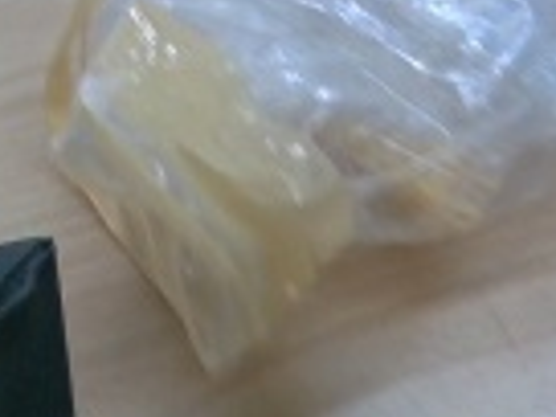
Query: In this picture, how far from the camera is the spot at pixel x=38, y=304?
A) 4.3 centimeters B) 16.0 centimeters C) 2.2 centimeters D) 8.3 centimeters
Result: D)
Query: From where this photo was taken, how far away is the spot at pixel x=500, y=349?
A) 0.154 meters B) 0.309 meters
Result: A)
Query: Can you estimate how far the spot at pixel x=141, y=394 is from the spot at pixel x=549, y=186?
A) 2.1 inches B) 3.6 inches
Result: B)
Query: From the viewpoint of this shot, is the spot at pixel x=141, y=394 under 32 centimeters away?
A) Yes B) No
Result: A)
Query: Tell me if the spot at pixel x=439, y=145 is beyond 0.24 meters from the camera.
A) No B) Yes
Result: A)
